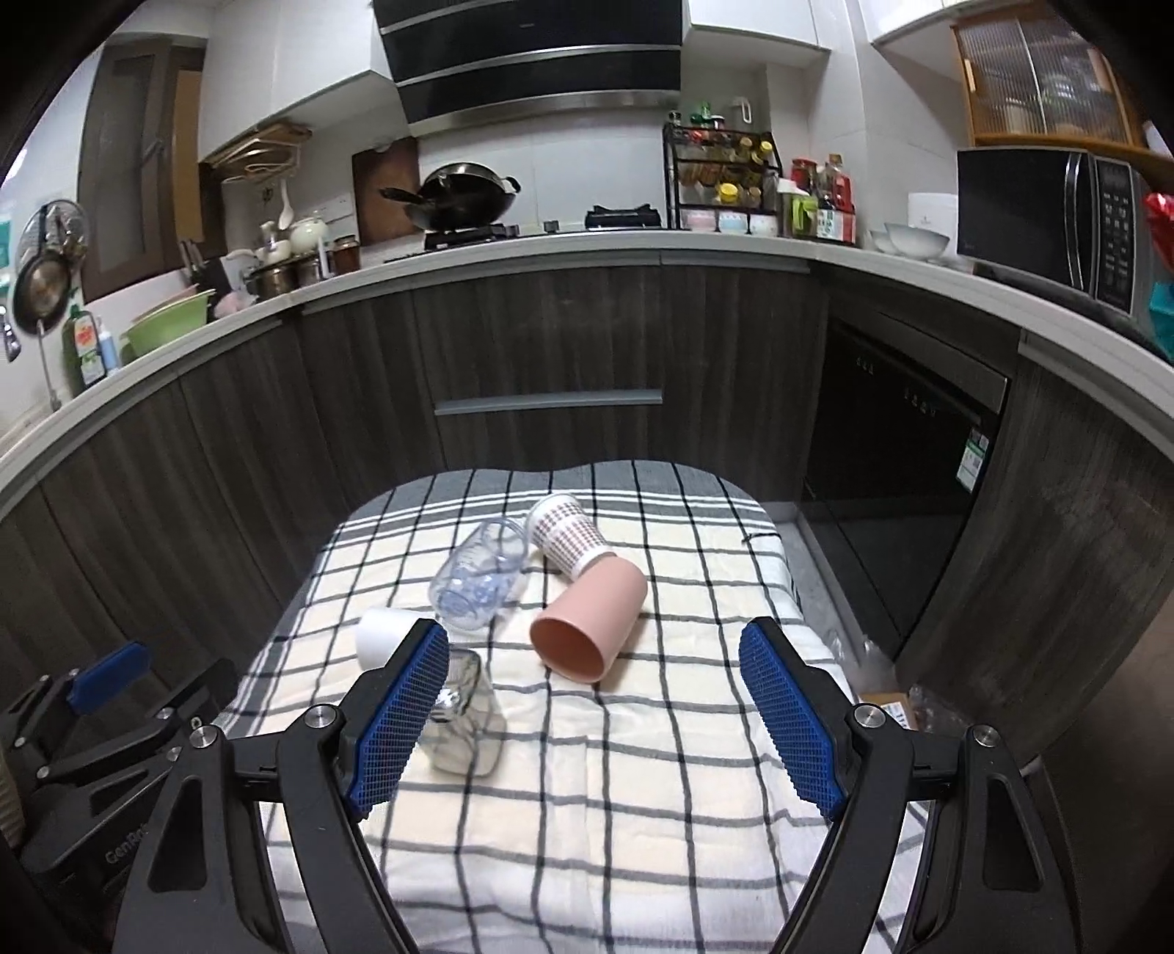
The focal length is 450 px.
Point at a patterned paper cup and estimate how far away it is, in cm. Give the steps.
Pixel: (560, 528)
Endpoints: (543, 551), (588, 518)
Size in pixels = √((588 - 543)² + (551 - 518)²) = 56 px
Physical size ≈ 5.9 cm
Distance = focal length × physical size / size in pixels = 450 × 5.9 / 56 = 47.4 cm
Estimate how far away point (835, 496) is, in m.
0.97
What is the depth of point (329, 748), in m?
0.07
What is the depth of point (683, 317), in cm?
97.1
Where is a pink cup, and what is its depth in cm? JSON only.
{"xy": [577, 621], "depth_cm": 34.0}
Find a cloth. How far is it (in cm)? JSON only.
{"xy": [637, 813], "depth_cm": 26.8}
